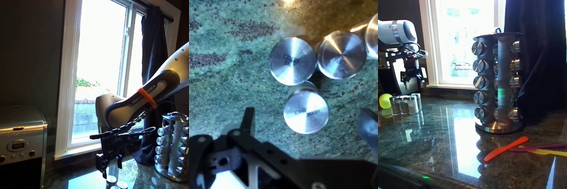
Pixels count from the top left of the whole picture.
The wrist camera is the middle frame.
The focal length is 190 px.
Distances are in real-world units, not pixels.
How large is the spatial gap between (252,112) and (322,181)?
0.272ft

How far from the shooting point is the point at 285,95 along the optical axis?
0.290 metres

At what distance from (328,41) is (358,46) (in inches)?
1.05

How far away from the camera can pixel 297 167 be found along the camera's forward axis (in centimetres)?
8.0

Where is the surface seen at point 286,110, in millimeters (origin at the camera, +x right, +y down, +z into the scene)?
(2, 17, 202)

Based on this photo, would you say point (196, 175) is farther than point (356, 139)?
No

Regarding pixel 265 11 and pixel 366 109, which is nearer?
pixel 366 109

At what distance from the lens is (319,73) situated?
0.910 ft

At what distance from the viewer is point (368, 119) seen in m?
0.148

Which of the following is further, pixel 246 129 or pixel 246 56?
pixel 246 56

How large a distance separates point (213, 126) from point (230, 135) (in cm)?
21.1

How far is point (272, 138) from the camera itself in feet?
1.004

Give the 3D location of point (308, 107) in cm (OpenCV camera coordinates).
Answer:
(2.5, 1.3, 19.6)

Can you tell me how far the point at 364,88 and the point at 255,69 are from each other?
6.21 inches

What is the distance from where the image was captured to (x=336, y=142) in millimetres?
301

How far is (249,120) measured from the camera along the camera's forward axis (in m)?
0.133

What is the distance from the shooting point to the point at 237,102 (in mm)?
295
